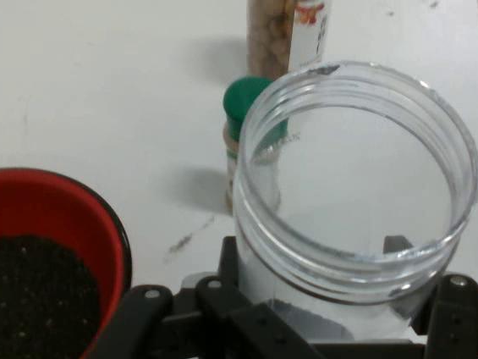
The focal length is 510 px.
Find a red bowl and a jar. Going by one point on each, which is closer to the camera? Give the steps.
Red bowl: pixel (9, 201), depth ≈ 32.2 cm
Jar: pixel (286, 29), depth ≈ 37.5 cm
Compare the depths: 32.2 < 37.5
Closer: red bowl
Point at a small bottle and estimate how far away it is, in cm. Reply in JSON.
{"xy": [243, 92], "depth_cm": 28.9}
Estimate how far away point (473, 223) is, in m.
0.361
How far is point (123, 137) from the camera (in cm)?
41.0
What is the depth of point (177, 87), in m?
0.442
